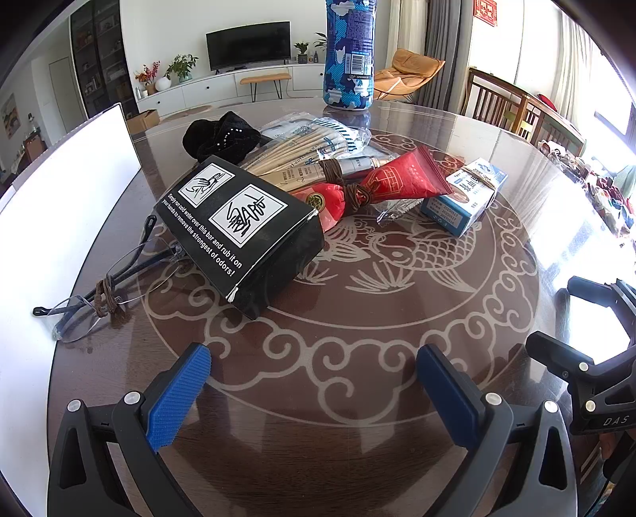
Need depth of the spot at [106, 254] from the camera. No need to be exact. roughly 6in
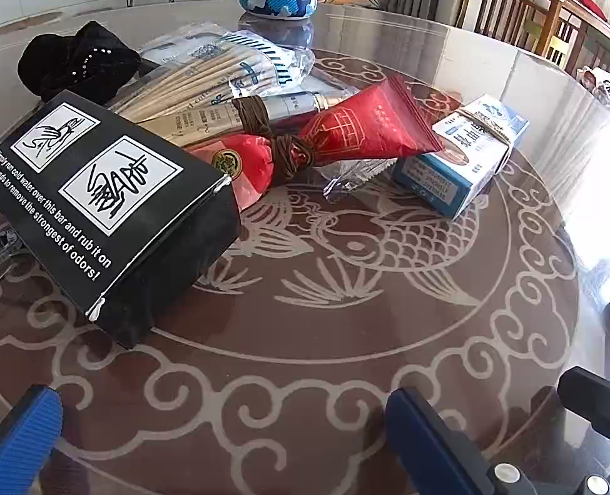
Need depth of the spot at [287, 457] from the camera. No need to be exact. roughly 4in
